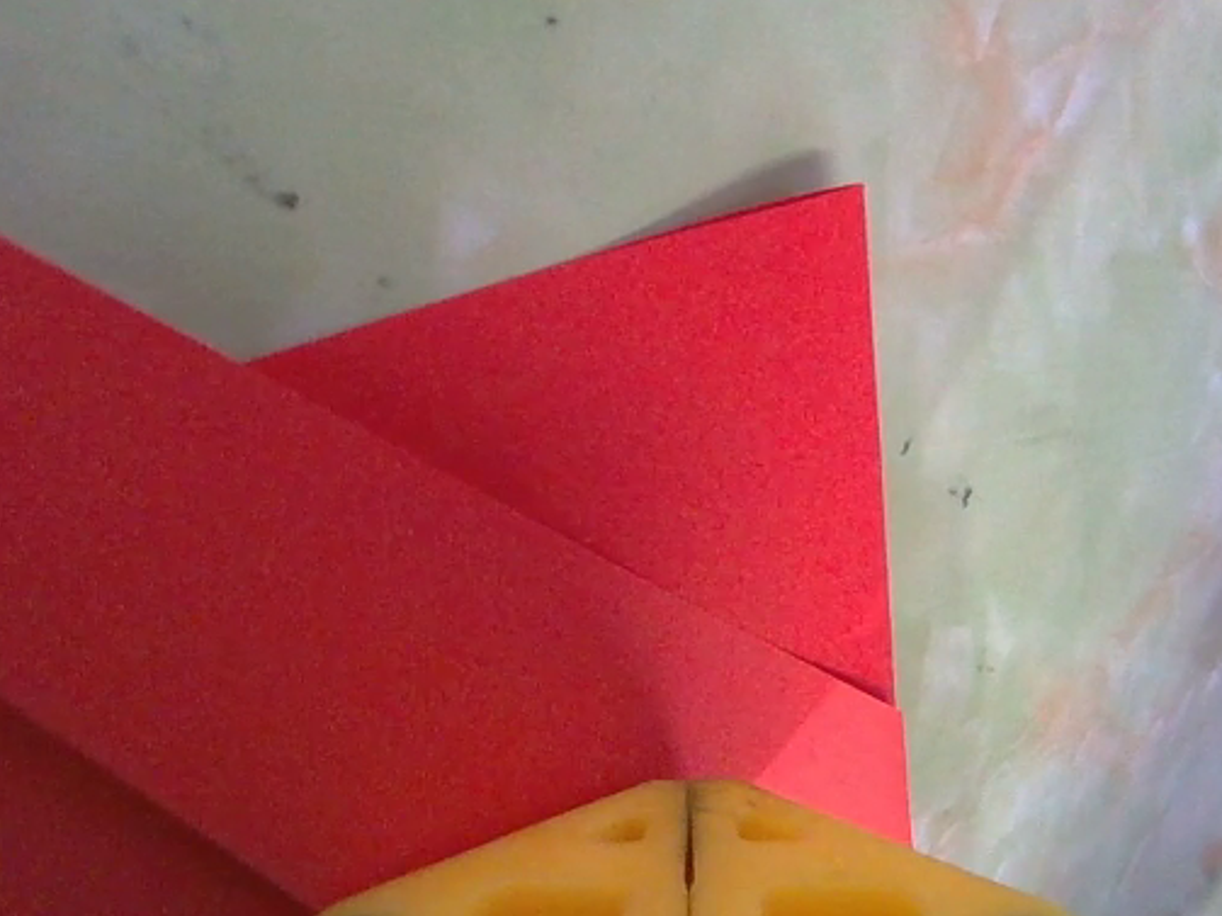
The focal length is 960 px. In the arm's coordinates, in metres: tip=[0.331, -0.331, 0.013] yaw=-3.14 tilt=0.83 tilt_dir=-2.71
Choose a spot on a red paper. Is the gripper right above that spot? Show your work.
Red paper: at (664, 397)
Spot straight below the gripper: (688, 766)
Offset right in the picture ≈ -0.006 m
Offset up in the picture ≈ 0.038 m
Picture right, in the arm's axes = (cos(yaw), sin(yaw)) = (cos(-3.14), sin(-3.14)) = (-1.000, -0.002)
Picture up, in the arm's axes = (-sin(yaw), cos(yaw)) = (0.002, -1.000)
Move = offset right * picture right + offset up * picture up = -0.006 * (-1.000, -0.002) + 0.038 * (0.002, -1.000) = (0.006, -0.038) m
New position = tip + move = (0.331, -0.331) + (0.006, -0.038) = (0.337, -0.369) m
Length of the move = sqrt(0.006^2 + (-0.038)^2) = 0.038 m
Lined up (within 0.02 m)? 0.038 >= 0.02, so no
